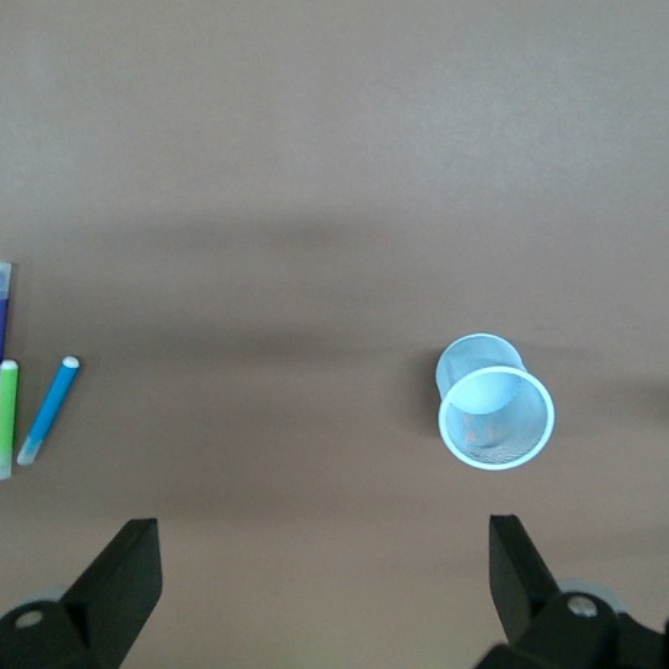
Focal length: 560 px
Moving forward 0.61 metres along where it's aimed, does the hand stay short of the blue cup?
no

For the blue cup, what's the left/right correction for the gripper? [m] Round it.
right: 0.14

